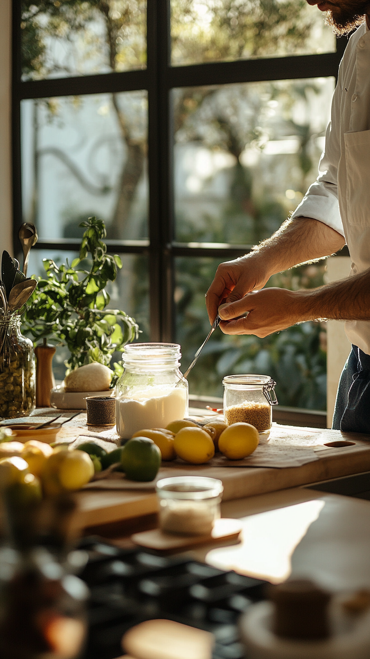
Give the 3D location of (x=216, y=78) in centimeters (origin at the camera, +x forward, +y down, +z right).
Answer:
(312, -106, 14)

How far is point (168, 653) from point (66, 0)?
349 cm

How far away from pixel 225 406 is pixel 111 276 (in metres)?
0.74

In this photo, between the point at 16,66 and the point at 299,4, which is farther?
the point at 16,66

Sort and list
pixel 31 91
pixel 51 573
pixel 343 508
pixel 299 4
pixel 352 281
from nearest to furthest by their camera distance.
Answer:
pixel 51 573
pixel 343 508
pixel 352 281
pixel 299 4
pixel 31 91

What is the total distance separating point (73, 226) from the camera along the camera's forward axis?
3646 mm

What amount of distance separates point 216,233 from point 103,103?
848 mm

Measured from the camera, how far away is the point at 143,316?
3.42m

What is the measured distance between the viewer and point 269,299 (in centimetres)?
155

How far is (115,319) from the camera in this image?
2.30 metres

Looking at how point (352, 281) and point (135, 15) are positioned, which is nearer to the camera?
point (352, 281)

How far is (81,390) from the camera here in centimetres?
191

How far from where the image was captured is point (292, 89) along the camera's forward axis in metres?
2.97

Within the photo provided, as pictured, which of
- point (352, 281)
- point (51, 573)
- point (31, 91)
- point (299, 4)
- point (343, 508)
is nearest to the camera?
point (51, 573)

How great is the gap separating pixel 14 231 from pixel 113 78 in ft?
3.18

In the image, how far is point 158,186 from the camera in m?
3.33

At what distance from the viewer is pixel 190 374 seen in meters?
3.37

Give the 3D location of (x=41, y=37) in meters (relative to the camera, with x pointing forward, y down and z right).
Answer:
(3.62, -1.44, -0.70)

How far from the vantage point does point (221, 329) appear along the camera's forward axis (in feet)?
5.45

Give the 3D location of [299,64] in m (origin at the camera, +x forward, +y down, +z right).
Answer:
(2.90, -1.04, 0.45)

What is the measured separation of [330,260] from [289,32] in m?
0.99

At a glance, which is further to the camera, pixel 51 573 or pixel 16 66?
pixel 16 66

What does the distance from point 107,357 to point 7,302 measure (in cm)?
51
